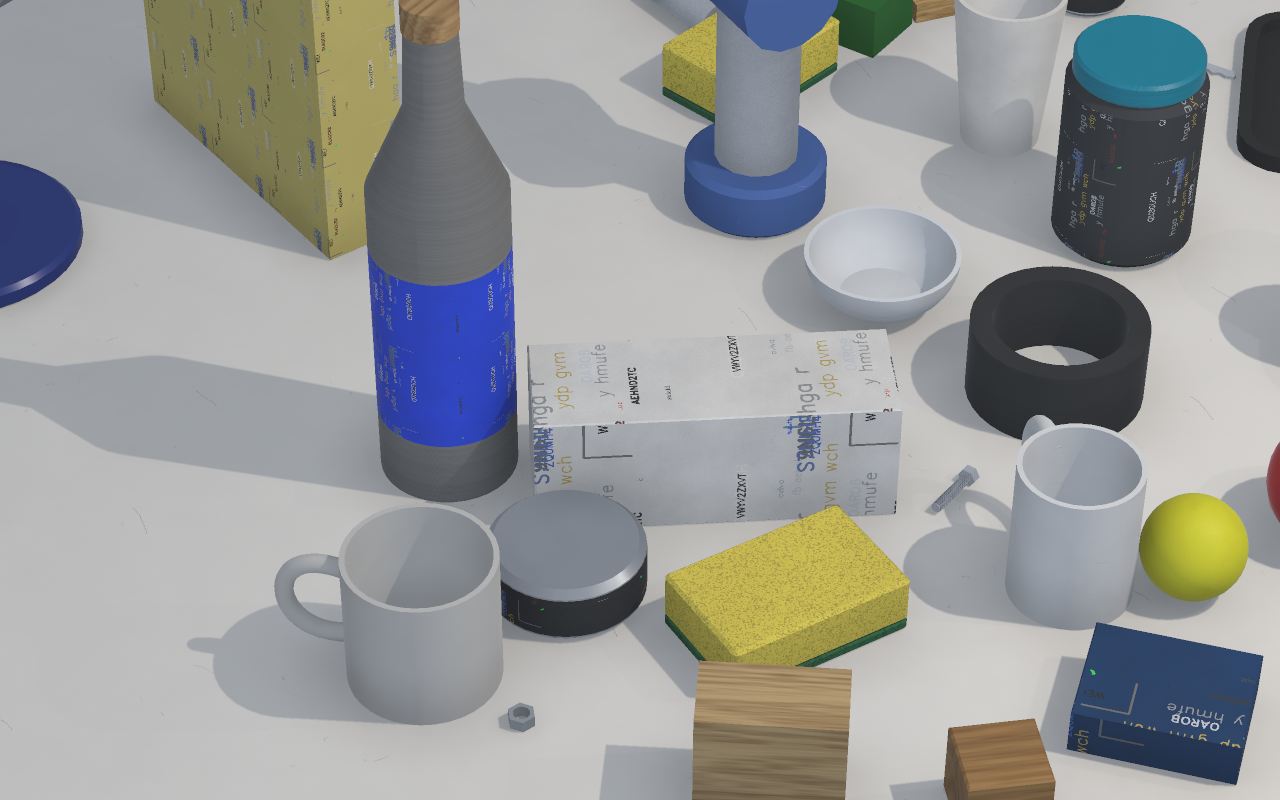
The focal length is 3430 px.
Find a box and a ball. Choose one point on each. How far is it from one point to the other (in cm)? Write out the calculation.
Box: pixel (720, 425), depth ≈ 180.7 cm
Ball: pixel (1193, 547), depth ≈ 176.8 cm
Gap across the image ≈ 25.1 cm
Depth gap = 180.7 - 176.8 = 3.9 cm
Straight-line distance = √(gap across the image² + depth gap²) = √(25.1² + 3.9²) = 25.4 cm
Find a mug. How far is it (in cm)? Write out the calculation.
Location: (1074, 524)
Opposite edges: (1061, 628), (1087, 424)
Span in the image = √((1087 - 1061)² + (628 - 424)²) = 206 px
Physical span ≈ 10.7 cm
Depth = focal length × physical span / span in the image = 3430 × 10.7 / 206 = 178.2 cm
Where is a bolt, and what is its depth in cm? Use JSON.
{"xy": [956, 487], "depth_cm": 186.4}
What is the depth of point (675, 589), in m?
1.765
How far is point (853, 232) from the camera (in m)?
2.015
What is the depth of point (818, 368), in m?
1.835
